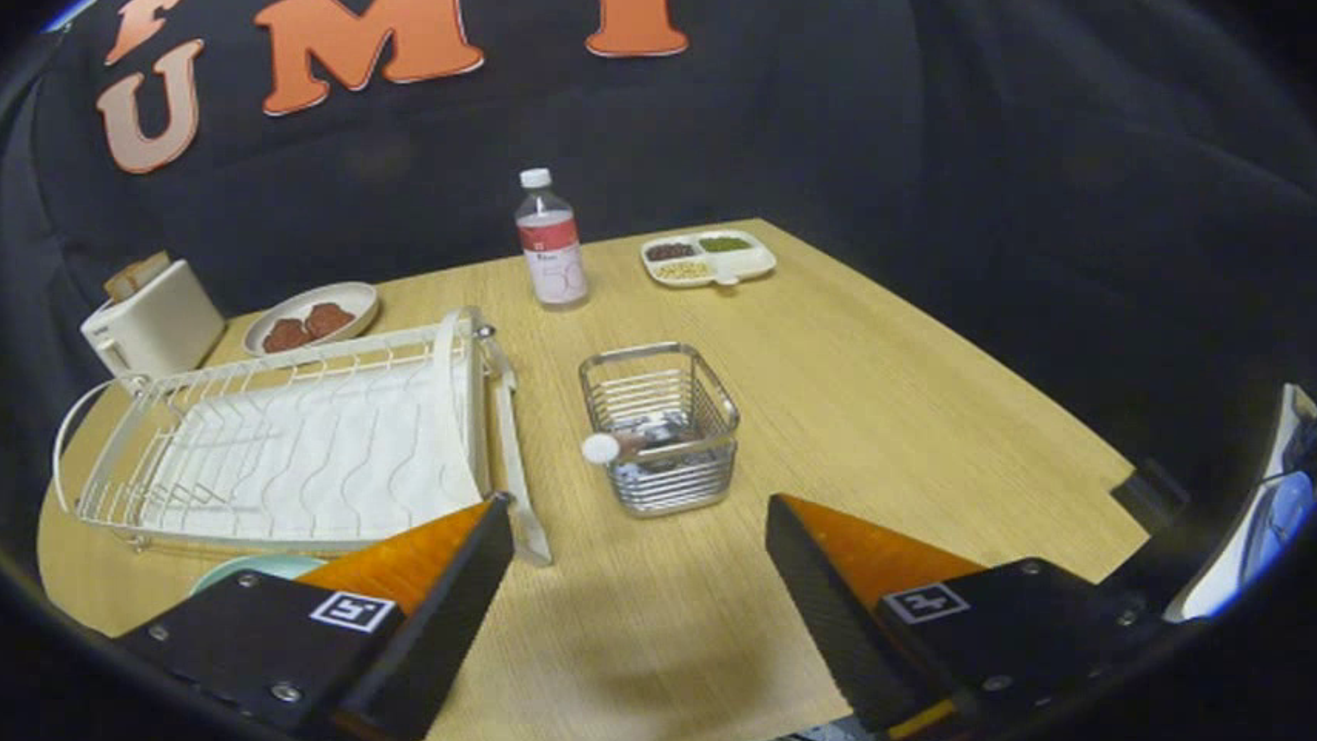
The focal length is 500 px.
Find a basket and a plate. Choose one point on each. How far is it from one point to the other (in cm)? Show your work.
Basket: at (658, 399), depth ≈ 34.8 cm
Plate: at (747, 261), depth ≈ 59.3 cm
Offset in the image plane ≈ 20.2 cm
Depth offset = 59.3 − 34.8 = 24.5 cm
Distance = √(offset in the image plane² + depth offset²) = √(20.2² + 24.5²) = 31.8 cm
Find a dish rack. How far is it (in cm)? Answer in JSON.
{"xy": [302, 450], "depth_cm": 36.9}
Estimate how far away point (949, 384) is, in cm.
38.6
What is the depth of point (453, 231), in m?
0.735
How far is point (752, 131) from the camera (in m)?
0.709
